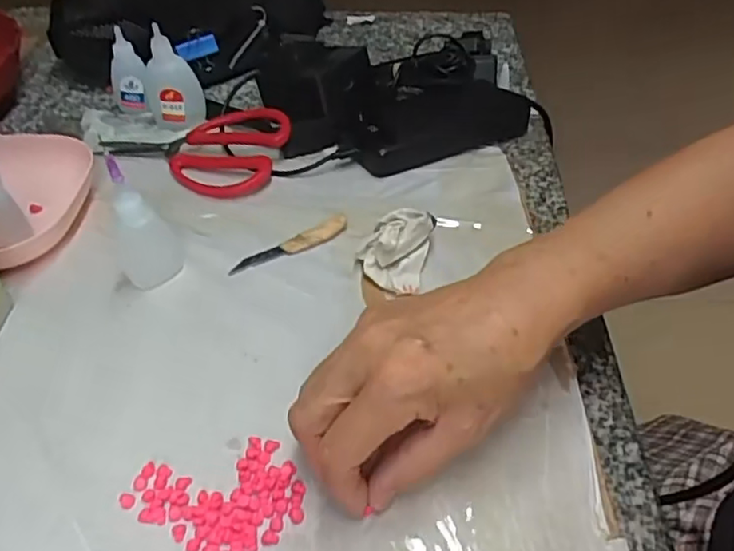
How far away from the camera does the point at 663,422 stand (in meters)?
0.517

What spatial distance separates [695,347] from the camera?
66.6 centimetres

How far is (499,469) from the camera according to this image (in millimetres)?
311

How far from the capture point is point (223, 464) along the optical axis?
1.051 feet

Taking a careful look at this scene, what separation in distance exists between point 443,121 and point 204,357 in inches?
11.09

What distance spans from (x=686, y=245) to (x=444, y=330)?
15.6 cm

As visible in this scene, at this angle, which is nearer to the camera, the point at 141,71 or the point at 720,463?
the point at 720,463

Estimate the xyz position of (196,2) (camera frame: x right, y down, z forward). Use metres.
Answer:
(-0.190, -0.304, 0.701)

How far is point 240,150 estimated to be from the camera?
1.701ft

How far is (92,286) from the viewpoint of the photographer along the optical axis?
0.419 metres

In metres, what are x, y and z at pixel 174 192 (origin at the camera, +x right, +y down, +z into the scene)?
(-0.145, -0.063, 0.480)

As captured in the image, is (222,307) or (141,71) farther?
(141,71)

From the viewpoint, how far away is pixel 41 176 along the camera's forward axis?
1.600ft

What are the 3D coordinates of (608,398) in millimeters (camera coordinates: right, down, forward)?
(136, 69, 351)

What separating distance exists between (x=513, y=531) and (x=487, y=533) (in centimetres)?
1.2

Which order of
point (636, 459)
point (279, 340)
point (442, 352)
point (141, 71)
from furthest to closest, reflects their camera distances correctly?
point (141, 71) > point (279, 340) > point (636, 459) > point (442, 352)

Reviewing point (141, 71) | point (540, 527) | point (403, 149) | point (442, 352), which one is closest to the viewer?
point (442, 352)

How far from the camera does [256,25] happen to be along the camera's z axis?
0.716 m

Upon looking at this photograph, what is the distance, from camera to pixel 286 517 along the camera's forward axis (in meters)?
0.302

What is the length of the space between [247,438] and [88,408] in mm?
92

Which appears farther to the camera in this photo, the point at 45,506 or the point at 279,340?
the point at 279,340

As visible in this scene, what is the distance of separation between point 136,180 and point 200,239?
8.7 centimetres

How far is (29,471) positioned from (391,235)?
0.232 m
